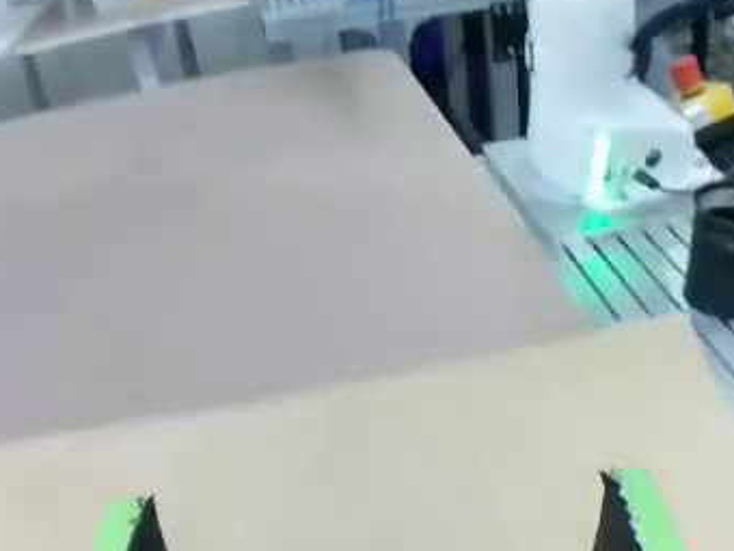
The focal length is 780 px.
Prompt: camera to the spot at pixel (x=331, y=370) distance pls
Answer in meters.
Response: Roughly 0.425 meters.

Prompt: Depth reading at the bare table @ (x=156, y=236) (meters)?
Response: Roughly 0.572 meters.

Prompt: Compute the depth difference, the spot at pixel (x=173, y=258) minus the spot at pixel (x=50, y=387). Answer in meters.
Response: Roughly 0.107 meters.

Prompt: Compared to the spot at pixel (x=517, y=316), how much farther from the lens is the spot at pixel (x=63, y=288) (meters)?
Response: Roughly 0.074 meters.

Prompt: Estimate how far from the lens the spot at pixel (x=204, y=128) is. Answer in meters.
Response: Roughly 0.737 meters.

